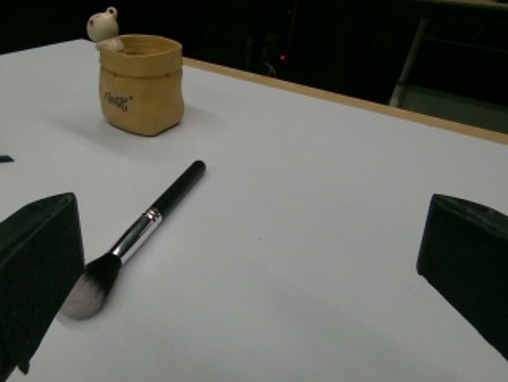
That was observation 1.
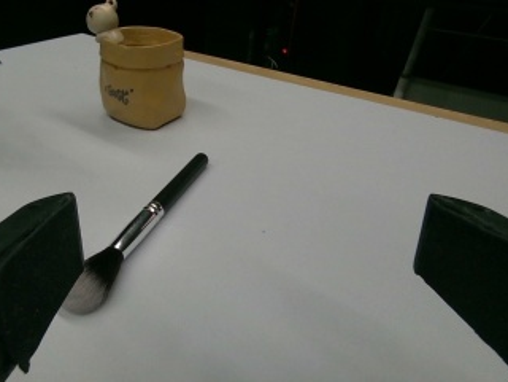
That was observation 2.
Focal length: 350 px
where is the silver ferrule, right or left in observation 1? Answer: left
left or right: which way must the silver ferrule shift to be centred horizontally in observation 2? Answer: right
